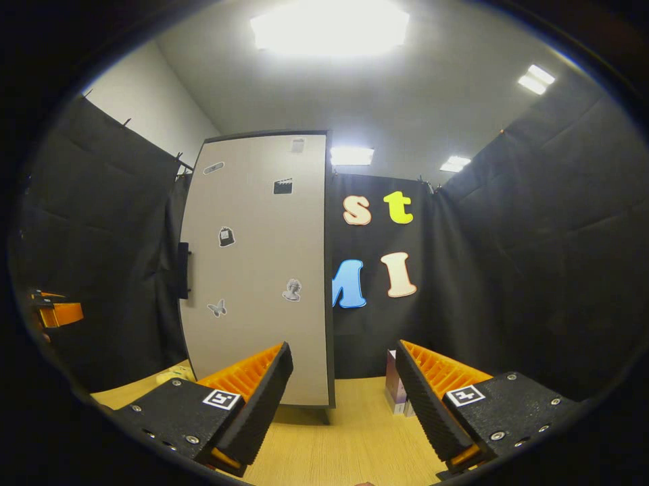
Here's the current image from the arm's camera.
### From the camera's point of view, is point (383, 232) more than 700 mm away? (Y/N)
Y.

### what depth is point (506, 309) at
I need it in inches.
23.7 in.

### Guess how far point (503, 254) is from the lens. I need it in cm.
66.9 cm.

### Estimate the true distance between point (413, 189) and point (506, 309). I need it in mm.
1116 mm.

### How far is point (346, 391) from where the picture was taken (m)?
0.617 m.

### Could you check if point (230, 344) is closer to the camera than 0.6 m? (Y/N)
Y.

